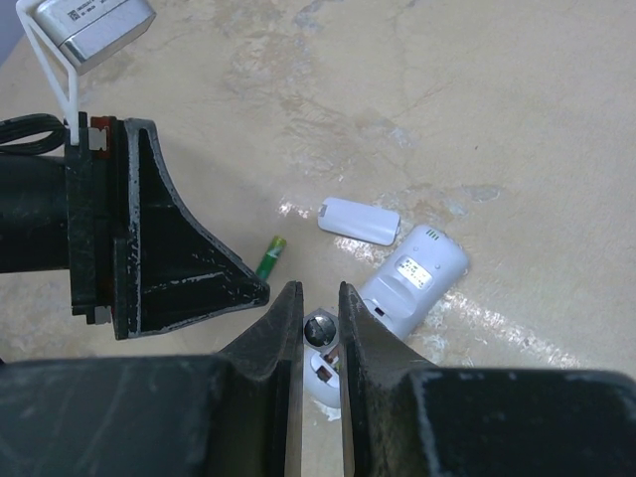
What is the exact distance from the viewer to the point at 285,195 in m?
0.326

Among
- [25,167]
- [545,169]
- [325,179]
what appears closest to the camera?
[25,167]

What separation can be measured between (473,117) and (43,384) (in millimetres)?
323

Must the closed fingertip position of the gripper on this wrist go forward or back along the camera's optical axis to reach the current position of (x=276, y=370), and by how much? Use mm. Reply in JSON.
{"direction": "back", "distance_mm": 80}

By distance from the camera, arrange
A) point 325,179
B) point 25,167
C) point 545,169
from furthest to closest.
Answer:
point 325,179 > point 545,169 > point 25,167

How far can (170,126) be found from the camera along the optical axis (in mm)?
377

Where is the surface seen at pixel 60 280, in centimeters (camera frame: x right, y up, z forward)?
(-25.0, -3.4, 36.4)

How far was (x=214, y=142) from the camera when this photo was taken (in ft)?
1.177

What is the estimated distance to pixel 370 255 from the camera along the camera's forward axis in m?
0.295

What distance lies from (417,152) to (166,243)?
0.202 m

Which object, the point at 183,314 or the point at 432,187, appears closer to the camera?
the point at 183,314

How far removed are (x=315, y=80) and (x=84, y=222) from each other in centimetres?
24.5

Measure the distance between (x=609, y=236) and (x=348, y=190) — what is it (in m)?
0.184

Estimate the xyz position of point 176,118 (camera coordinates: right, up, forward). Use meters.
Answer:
(-0.145, 0.122, 0.378)

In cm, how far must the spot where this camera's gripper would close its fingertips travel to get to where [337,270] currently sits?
15.0

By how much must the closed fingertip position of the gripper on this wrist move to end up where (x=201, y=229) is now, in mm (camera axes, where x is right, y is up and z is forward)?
(-63, 26, 53)

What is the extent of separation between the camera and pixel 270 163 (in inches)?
13.29

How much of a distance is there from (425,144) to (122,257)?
0.232 metres

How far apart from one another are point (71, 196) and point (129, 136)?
0.036m

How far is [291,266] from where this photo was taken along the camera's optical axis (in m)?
0.309

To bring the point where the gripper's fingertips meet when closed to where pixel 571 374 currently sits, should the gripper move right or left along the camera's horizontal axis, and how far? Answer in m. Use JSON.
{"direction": "right", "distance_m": 0.023}

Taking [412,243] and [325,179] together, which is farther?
[325,179]

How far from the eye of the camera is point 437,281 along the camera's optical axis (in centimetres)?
26.0

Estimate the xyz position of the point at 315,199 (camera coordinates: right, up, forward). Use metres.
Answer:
(-0.008, 0.037, 0.319)

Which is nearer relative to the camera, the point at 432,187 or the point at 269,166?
the point at 432,187

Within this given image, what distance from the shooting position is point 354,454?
0.220 feet

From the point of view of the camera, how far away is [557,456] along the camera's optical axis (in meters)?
0.030
